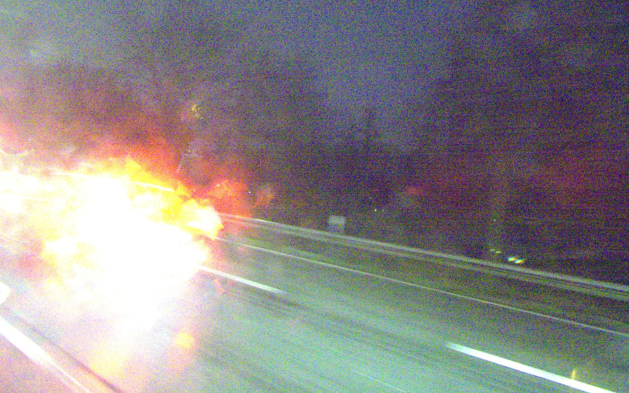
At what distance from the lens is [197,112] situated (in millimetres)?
19296

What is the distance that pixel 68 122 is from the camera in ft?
101

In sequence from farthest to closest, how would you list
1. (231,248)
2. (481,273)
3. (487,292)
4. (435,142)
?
(435,142) > (231,248) > (487,292) > (481,273)

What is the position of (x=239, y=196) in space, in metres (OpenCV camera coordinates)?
(-4.16, -0.01, 18.13)

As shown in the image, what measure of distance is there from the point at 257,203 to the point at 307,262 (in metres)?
7.42

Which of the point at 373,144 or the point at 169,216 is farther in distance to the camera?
the point at 373,144

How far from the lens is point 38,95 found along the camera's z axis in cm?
4971

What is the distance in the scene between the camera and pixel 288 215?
15.6 metres

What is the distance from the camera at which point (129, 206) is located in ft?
14.4

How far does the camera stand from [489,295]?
7.78 meters

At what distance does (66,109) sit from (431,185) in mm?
42861

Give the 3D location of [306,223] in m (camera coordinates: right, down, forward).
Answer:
(-0.44, 1.46, 17.98)

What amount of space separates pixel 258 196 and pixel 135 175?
1064 cm

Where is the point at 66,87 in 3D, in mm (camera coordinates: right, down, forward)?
(-36940, -15657, 49553)

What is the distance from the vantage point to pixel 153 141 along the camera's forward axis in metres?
27.8

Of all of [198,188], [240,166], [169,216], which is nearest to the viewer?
[169,216]

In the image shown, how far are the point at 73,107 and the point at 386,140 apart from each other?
95.5 ft

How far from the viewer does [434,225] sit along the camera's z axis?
12445 mm

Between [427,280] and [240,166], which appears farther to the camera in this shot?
[240,166]

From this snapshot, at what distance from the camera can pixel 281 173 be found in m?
17.3

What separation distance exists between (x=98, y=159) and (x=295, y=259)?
92.8ft

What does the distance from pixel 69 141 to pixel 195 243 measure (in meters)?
29.7

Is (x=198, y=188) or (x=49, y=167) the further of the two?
(x=49, y=167)
